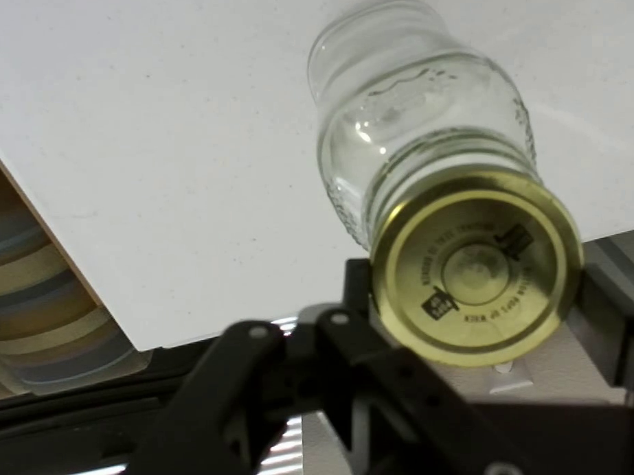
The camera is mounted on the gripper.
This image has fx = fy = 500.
Q: After the wrist spins the camera 360 degrees about its viewing axis, where does the gold lid appear, right or left?
A: right
Q: Sorting detections by x descending, would the jar come before or after an object sitting exactly at the image centre?
A: before
